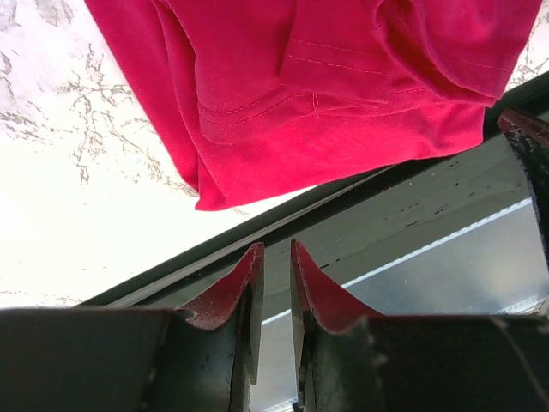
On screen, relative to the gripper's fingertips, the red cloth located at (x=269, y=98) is higher.
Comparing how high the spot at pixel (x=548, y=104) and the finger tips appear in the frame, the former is higher.
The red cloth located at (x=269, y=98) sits 3 inches from the gripper's fingertips.
